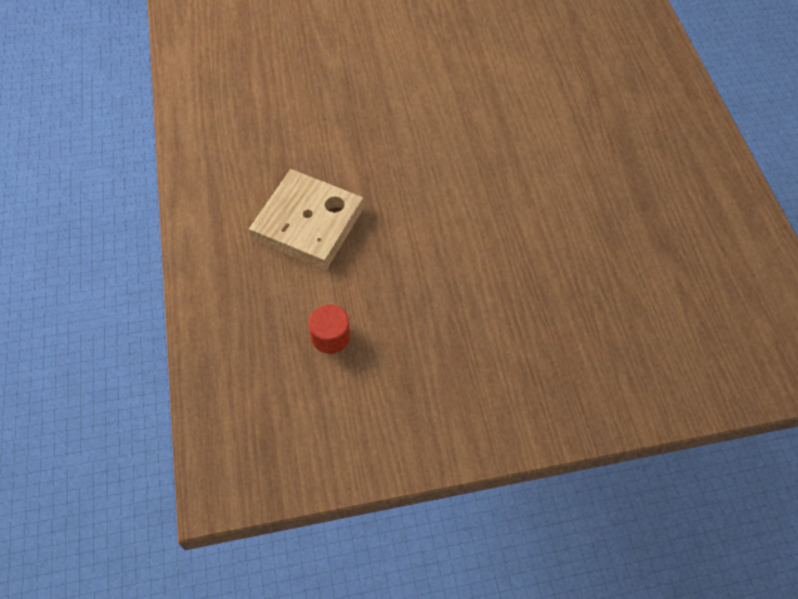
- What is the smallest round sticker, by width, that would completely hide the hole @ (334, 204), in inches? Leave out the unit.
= 0.8
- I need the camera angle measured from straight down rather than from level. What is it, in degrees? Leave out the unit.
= 30
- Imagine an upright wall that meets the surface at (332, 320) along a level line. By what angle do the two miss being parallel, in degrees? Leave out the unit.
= 90
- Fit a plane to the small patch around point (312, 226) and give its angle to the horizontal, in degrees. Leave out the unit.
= 0
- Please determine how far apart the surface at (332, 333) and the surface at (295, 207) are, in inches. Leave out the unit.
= 6.3
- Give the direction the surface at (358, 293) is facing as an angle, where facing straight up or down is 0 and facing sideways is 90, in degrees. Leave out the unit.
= 0
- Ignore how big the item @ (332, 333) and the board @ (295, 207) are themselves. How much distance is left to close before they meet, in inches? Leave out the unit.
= 2.3
